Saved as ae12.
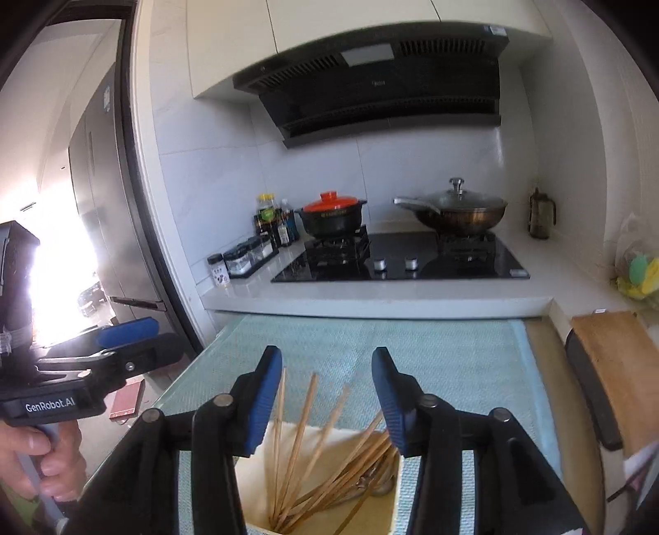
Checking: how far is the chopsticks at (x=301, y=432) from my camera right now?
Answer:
234mm
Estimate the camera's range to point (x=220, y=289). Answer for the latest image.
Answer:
807mm
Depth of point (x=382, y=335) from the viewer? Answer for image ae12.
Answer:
537mm
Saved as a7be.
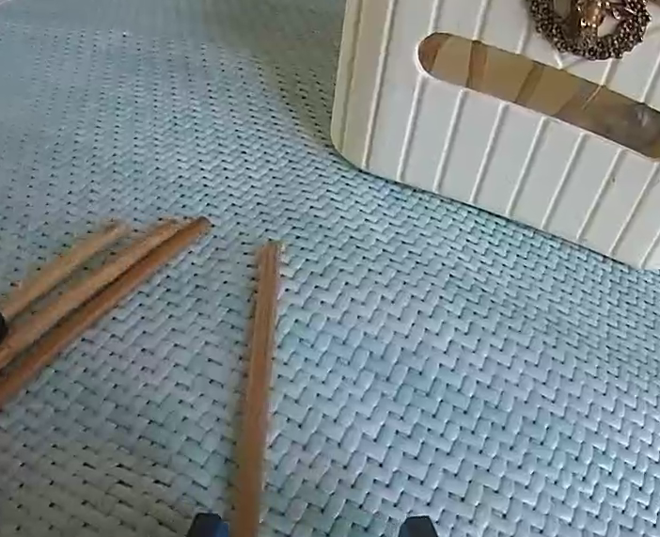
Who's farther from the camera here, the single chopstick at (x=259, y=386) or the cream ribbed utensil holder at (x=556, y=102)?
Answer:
the cream ribbed utensil holder
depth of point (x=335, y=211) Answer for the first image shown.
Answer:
762mm
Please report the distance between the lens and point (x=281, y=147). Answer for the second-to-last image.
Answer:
1035mm
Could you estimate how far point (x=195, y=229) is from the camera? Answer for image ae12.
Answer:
772mm
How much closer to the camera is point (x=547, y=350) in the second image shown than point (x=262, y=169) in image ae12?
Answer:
937mm
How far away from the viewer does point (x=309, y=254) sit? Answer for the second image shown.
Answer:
192mm
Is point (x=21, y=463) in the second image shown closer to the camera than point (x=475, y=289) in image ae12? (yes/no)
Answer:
yes
